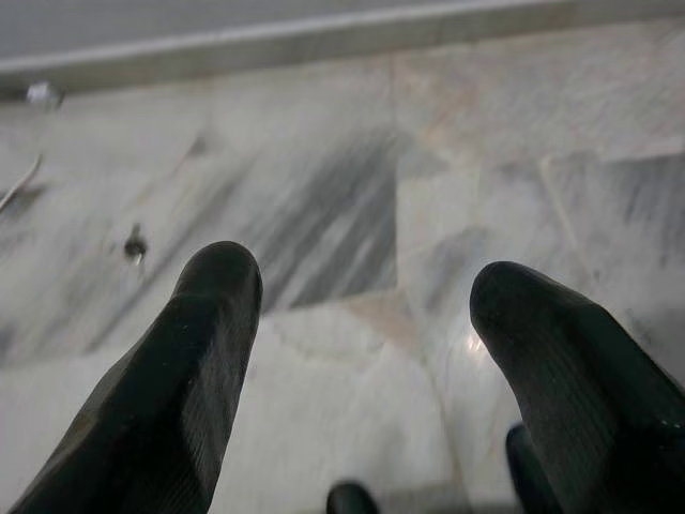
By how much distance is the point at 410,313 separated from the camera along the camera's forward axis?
0.696 metres

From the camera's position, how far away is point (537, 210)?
2.555 ft

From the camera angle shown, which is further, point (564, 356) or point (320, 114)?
point (320, 114)

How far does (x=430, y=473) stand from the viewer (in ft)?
2.006

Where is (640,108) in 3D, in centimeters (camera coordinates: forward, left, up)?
(85.8, -58.5, 29.7)

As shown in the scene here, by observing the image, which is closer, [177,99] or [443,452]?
[443,452]

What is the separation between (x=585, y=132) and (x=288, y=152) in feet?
1.904

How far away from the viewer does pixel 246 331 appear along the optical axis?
0.296ft

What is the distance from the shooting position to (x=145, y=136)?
2.707ft

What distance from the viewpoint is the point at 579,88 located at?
0.866 meters

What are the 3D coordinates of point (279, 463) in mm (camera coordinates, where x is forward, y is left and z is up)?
(608, 96, -292)

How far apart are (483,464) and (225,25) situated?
853 mm

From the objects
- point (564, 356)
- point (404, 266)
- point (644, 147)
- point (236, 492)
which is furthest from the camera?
point (644, 147)

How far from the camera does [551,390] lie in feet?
0.239

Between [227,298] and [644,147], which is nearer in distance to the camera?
[227,298]

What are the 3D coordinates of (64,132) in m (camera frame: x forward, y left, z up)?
(0.827, 0.548, 0.242)

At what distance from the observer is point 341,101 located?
33.40 inches

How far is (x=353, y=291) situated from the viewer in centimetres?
70.8

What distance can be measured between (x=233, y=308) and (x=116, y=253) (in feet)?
2.526

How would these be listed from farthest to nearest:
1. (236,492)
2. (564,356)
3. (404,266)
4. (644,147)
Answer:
(644,147) > (404,266) > (236,492) > (564,356)

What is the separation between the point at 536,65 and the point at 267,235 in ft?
2.124

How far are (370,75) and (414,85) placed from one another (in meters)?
0.090

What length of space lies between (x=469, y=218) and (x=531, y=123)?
9.91 inches
